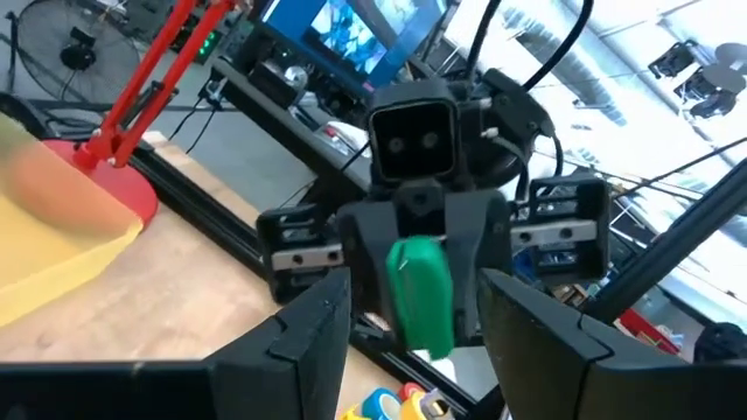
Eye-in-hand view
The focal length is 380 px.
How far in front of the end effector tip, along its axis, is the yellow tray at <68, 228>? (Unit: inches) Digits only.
10.0
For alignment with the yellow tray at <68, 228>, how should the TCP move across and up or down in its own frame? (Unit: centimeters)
32.5 left; 8.8 down
